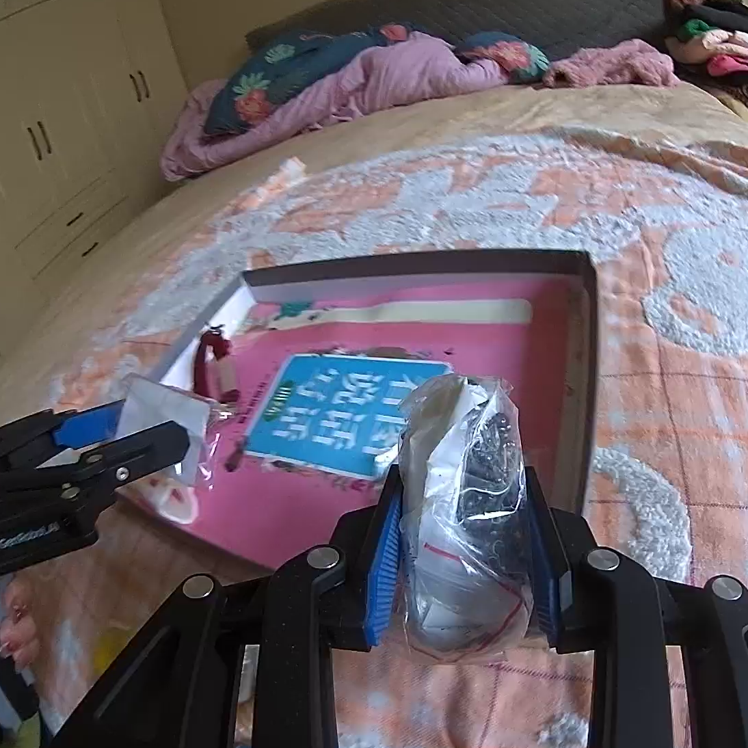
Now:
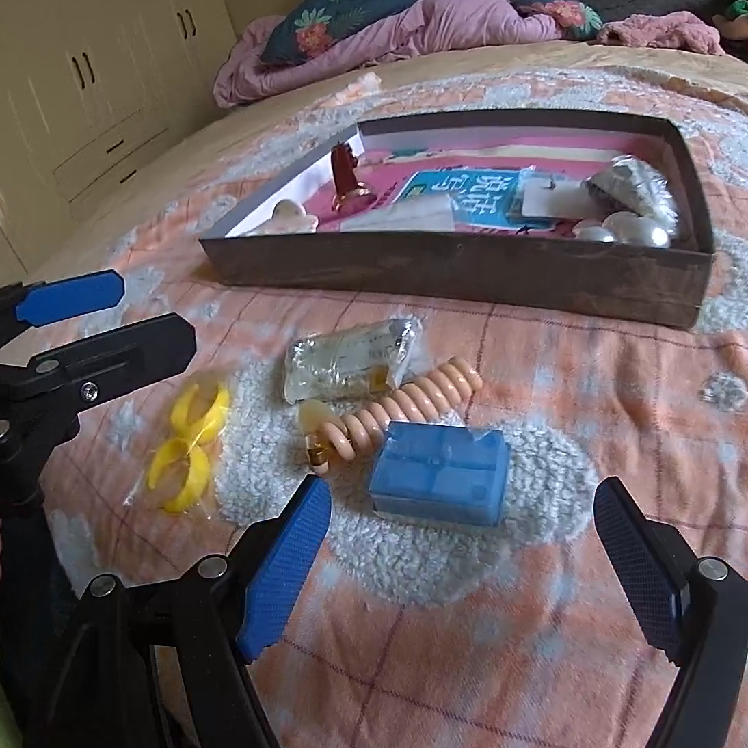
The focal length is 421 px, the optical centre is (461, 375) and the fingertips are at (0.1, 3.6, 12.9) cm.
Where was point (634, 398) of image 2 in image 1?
[461, 737]
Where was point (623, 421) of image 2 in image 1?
out of view
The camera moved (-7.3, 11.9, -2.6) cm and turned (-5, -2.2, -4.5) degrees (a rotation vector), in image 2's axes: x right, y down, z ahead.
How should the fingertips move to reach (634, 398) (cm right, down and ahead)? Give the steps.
In image 1: (461, 737)
Lens distortion: too large to triangulate
Depth ≈ 15.5 cm
Right of the camera ≈ 6.8 cm
Down from the camera ≈ 0.9 cm
Offset = (right, down, depth) − fingertips = (6.8, 0.9, 15.5) − (0.1, 3.6, 12.9) = (6.7, -2.7, 2.6) cm
Between the fingers? no
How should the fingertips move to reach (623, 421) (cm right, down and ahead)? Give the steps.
In image 1: out of view, so can't triangulate
Depth ≈ 15.1 cm
Right of the camera ≈ 6.2 cm
Down from the camera ≈ 1.8 cm
Offset = (right, down, depth) − fingertips = (6.2, 1.8, 15.1) − (0.1, 3.6, 12.9) = (6.1, -1.8, 2.2) cm
Between the fingers? no
